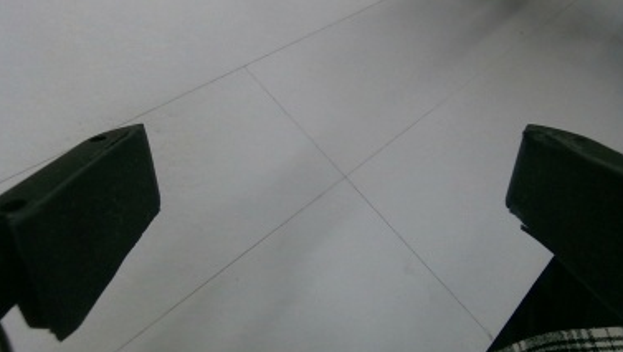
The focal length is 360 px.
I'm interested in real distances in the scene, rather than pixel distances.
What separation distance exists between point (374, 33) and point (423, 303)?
7.21 inches

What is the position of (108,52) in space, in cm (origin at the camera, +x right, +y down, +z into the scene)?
(-11.7, -7.1, 20.3)

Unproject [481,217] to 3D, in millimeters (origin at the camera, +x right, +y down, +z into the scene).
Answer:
(97, 24, 206)

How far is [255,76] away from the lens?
0.712 ft

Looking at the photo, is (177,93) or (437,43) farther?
(437,43)

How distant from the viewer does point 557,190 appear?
0.082m

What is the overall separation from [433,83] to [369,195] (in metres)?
0.104

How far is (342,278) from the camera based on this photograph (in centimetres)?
17.3

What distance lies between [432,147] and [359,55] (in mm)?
80

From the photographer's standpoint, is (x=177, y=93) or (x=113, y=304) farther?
(x=177, y=93)

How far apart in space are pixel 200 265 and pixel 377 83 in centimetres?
15.6

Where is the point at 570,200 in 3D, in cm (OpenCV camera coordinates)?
(5.7, 0.5, 7.9)

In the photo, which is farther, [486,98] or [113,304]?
[486,98]

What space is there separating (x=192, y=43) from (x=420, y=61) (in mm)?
154

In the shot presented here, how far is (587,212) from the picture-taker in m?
0.076

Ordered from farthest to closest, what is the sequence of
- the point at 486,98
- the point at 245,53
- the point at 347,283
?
the point at 486,98 → the point at 245,53 → the point at 347,283

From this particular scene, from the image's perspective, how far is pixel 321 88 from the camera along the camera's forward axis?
0.224m

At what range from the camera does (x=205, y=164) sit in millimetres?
185

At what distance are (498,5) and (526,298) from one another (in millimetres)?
244

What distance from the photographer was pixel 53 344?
0.138 metres

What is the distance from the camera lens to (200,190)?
0.584ft

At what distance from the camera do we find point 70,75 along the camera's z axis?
191 mm

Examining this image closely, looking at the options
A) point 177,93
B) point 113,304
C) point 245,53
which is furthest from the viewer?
point 245,53
